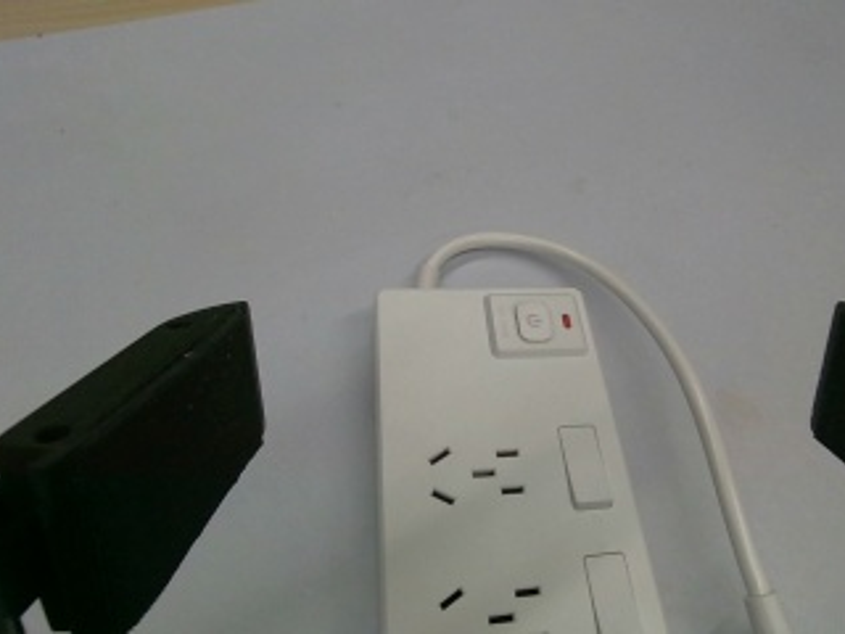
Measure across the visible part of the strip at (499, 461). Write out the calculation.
Real size ≈ 8.4 cm
Edges: (378, 464), (621, 459)
Size in pixels = √((621 − 378)² + (464 − 459)²) = 243 px
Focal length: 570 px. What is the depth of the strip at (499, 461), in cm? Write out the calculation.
Distance = focal length × real size ÷ size in pixels = 570 × 8.4 ÷ 243 = 19.7 cm
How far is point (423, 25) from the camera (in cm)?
37.3
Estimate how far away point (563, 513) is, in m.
0.189
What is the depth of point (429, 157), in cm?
30.6
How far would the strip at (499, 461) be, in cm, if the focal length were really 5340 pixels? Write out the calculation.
Distance = focal length × real size ÷ size in pixels = 5340 × 8.4 ÷ 243 = 184.6 cm
